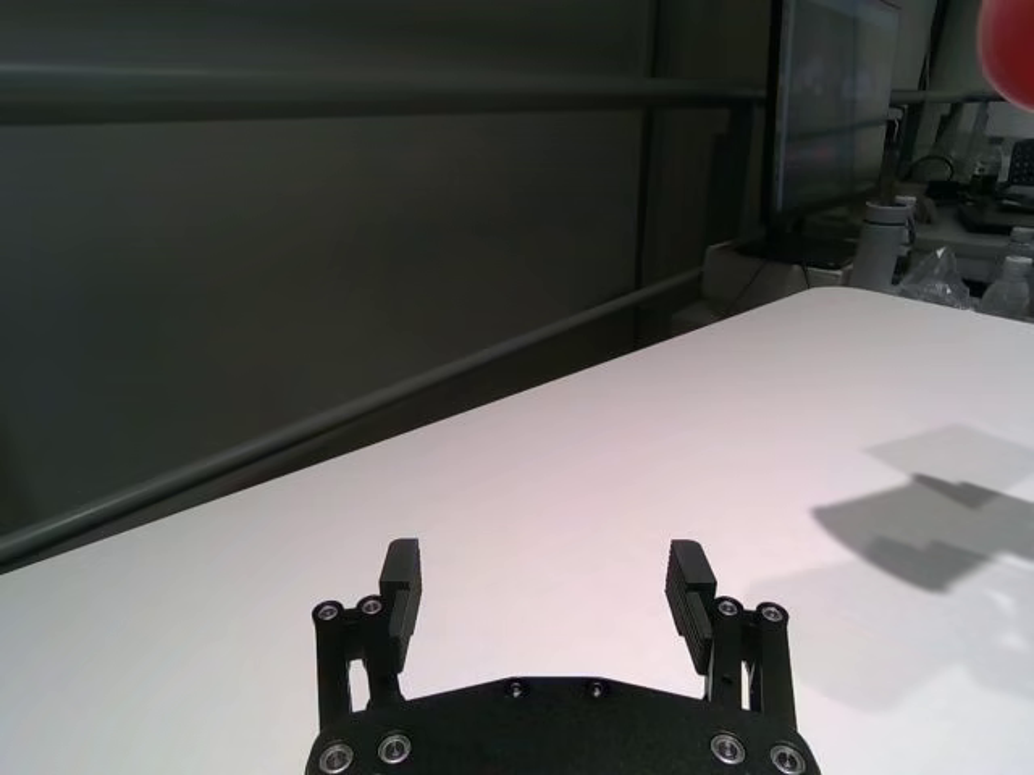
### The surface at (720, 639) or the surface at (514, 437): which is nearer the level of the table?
The surface at (514, 437).

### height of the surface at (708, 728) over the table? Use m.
0.121 m.

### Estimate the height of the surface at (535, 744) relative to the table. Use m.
0.121 m.

